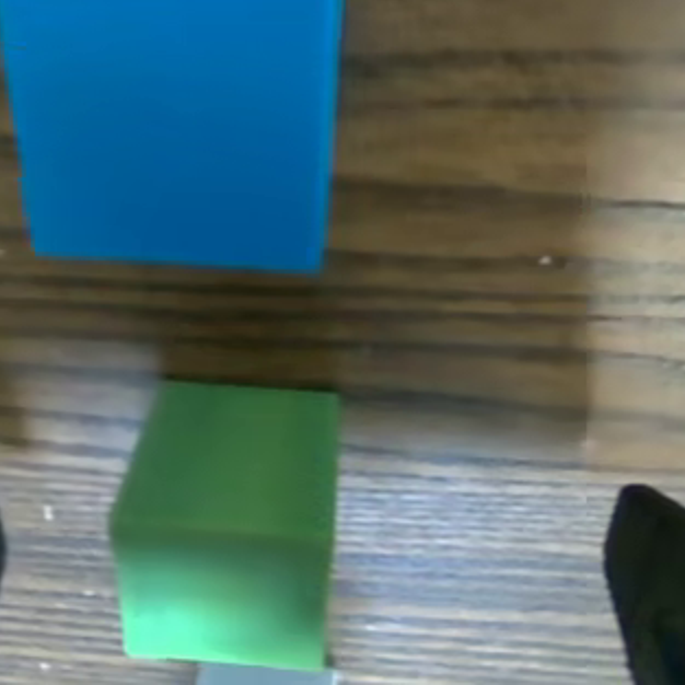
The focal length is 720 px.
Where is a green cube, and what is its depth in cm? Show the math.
Location: (230, 521)
Endpoints: (113, 517), (335, 532)
Apparent size = sqrt((335 - 113)^2 + (532 - 517)^2) = 223 px
True size: about 2.6 cm
Depth = focal length * true size / apparent size = 720 * 2.6 / 223 = 8.4 cm
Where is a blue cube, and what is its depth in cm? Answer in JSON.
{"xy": [171, 97], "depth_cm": 5.9}
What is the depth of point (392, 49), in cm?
8.1
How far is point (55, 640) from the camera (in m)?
0.135
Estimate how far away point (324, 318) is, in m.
0.098
